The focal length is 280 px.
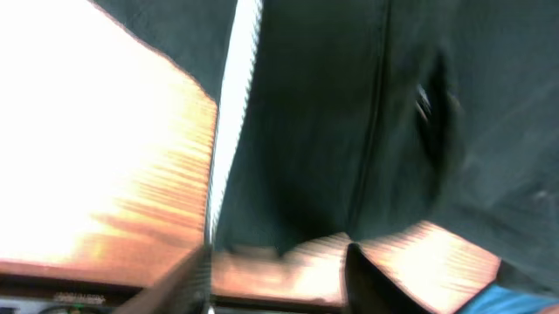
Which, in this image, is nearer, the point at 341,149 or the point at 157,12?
the point at 157,12

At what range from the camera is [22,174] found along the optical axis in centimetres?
22.2

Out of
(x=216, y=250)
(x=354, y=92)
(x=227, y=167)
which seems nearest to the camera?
(x=354, y=92)

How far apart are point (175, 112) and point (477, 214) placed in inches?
14.02

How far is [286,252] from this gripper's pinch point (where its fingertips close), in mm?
263

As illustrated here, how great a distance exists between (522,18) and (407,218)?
0.710 ft

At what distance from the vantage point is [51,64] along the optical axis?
183 millimetres

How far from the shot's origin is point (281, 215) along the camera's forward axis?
29.9 cm

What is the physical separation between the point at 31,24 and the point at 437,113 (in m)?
0.31

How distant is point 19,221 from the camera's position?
0.814 feet

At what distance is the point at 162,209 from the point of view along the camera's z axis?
271mm

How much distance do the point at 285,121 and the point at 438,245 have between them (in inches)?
12.92

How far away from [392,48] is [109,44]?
0.20m

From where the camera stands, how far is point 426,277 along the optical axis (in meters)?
0.47

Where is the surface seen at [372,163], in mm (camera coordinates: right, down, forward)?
(89, 6, 275)

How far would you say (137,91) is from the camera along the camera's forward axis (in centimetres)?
20.3

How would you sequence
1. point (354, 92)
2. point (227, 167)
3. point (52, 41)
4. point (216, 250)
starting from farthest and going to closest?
point (216, 250) → point (227, 167) → point (354, 92) → point (52, 41)

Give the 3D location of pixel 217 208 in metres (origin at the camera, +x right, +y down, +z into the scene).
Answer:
(-0.062, 0.051, 0.282)

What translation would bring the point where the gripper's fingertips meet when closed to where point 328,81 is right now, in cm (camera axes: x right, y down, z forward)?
(3.9, -9.3, 12.5)

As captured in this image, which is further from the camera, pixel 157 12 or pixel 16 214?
pixel 16 214

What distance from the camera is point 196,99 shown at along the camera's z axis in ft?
0.70

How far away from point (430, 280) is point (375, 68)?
0.42 metres

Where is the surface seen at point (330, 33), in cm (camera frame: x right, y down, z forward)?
(3.6, -8.8, 19.9)

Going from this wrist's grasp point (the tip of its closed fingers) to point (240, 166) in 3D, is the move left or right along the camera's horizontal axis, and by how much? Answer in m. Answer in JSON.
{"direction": "left", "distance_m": 0.034}

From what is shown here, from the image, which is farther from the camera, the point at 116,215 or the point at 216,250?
the point at 216,250

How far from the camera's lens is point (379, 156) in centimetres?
27.1

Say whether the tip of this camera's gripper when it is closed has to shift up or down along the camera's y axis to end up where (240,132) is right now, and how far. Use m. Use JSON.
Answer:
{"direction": "up", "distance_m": 0.055}
